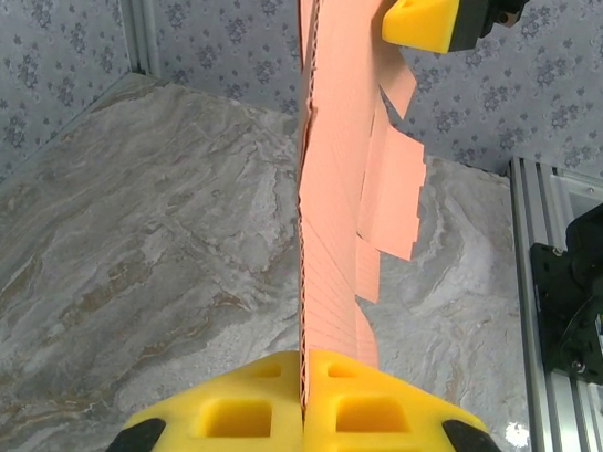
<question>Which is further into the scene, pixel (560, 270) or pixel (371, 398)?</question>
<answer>pixel (560, 270)</answer>
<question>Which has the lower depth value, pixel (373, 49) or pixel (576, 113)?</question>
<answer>pixel (373, 49)</answer>
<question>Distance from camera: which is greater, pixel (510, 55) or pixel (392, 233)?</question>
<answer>pixel (510, 55)</answer>
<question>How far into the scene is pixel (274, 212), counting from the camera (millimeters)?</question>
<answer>618</answer>
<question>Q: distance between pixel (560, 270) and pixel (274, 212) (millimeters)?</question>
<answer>405</answer>
